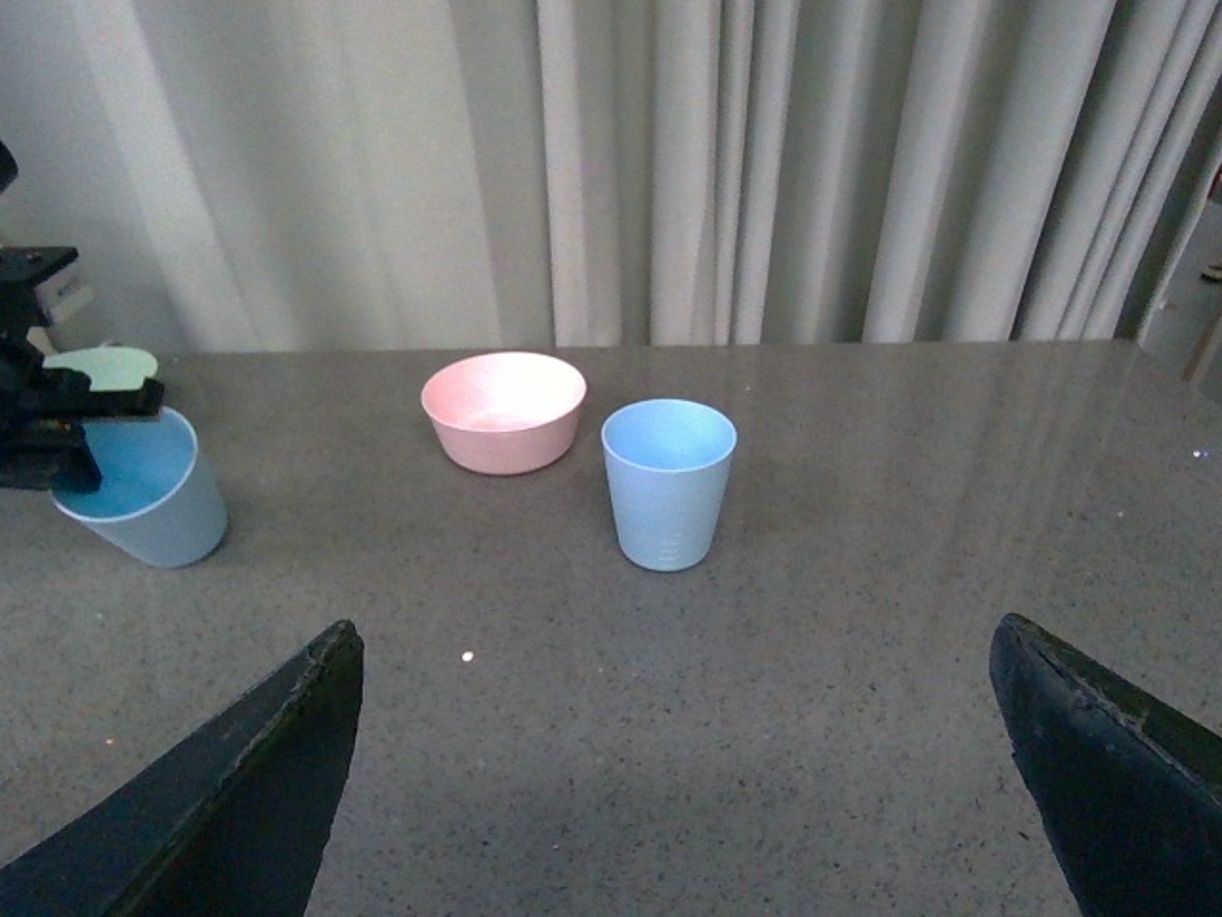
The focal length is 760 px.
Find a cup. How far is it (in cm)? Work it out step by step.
Position in the image: (669, 447)
Edges: (669, 400), (669, 570)
Apparent size = 570 - 400 = 170 px
True size: about 10.3 cm
Depth = focal length * true size / apparent size = 760 * 10.3 / 170 = 46.0 cm
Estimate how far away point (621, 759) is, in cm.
35.0
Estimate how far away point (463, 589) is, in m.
0.446
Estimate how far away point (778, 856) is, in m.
0.311
